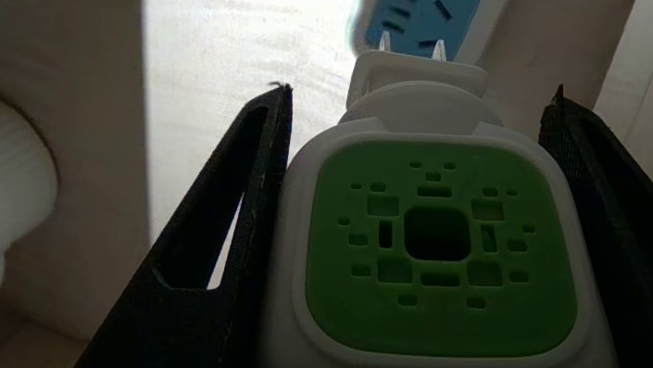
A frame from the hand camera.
Input: What distance separates the surface at (16,248) from the camera, in centimetres?
Output: 42.3 cm.
Input: What is the distance between the camera and the surface at (383,361), in centimetres?
Output: 7.2 cm.
Input: Would you say the surface at (458,136) is behind the surface at (455,35), depth-wise, from the camera's view?
Output: No.
Input: At what distance from the camera does the surface at (432,37) appear, in centimetres?
Output: 21.2 cm.
Input: I'm trying to figure out if the surface at (421,283) or the surface at (78,140) is closer to the camera. Which?
Output: The surface at (421,283).
Input: Calculate the distance from the surface at (455,35) to the surface at (421,283). Measure in centimetres.
Output: 15.1 cm.
